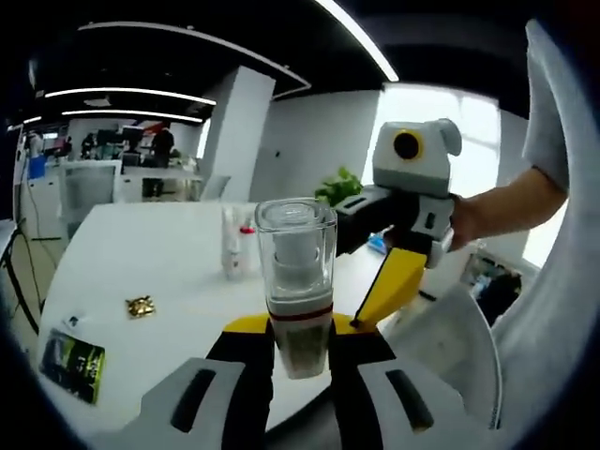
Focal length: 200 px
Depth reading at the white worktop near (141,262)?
40 centimeters
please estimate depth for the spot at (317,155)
303 centimeters
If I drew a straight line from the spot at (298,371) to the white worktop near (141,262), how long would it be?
53 centimeters
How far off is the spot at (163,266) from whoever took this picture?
42 centimeters
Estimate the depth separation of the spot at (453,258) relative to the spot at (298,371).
160 centimeters
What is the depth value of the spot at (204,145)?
278 centimeters
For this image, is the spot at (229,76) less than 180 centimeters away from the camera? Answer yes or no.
No
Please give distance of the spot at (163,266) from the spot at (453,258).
238 centimeters
